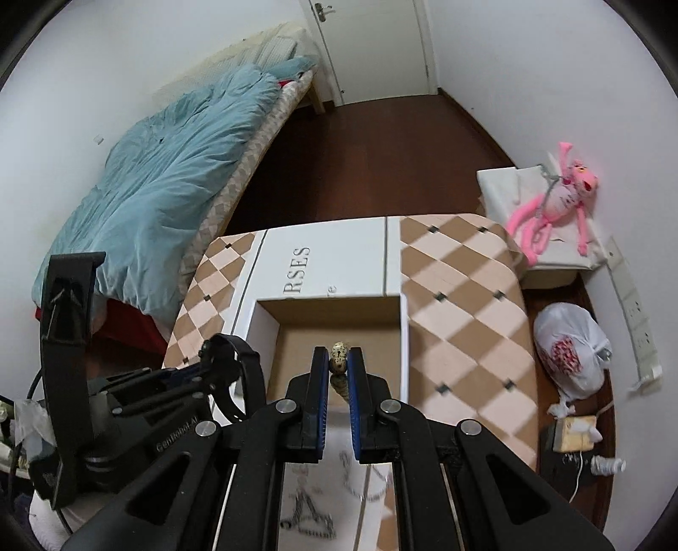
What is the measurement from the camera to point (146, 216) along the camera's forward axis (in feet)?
1.38

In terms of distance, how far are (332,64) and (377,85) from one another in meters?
0.43

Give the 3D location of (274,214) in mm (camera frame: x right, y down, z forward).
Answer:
(-313, -370, 1251)

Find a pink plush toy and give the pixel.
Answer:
(555, 204)

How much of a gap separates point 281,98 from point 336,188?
22.70 inches

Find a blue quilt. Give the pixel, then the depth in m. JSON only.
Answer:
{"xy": [161, 191], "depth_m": 0.469}

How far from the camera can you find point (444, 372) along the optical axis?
0.28 m

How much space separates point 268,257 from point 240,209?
1.08m

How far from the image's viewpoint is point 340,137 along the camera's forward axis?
1557 millimetres

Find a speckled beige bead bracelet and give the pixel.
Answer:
[339, 360]

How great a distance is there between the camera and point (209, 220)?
23.48 inches

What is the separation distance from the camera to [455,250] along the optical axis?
1.173 ft

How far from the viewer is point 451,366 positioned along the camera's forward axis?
278mm

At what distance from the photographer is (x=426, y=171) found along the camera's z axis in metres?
1.16

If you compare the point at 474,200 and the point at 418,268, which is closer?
the point at 418,268

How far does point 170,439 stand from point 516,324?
0.36m

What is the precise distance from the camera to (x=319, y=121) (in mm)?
1810

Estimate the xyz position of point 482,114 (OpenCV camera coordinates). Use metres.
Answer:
(0.862, -1.032, 1.121)

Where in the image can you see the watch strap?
(237, 373)

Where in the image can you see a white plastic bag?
(572, 352)

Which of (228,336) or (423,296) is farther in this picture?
(423,296)
